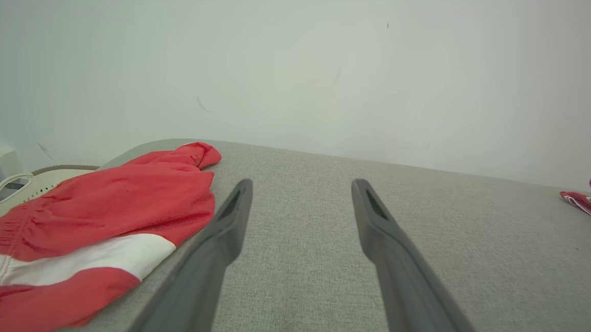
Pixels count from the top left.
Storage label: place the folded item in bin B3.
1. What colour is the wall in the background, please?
White or very pale grey
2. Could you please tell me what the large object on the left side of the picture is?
It is a crumpled piece of fabric, possibly a garment.
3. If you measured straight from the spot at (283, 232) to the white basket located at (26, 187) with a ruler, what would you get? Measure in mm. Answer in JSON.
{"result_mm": 738}
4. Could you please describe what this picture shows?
A gripper's two fingers reach over a grey fabric-like surface against a pale wall, with red and white cloth on the left and a small patterned red item at the right edge.
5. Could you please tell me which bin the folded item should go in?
Bin B3
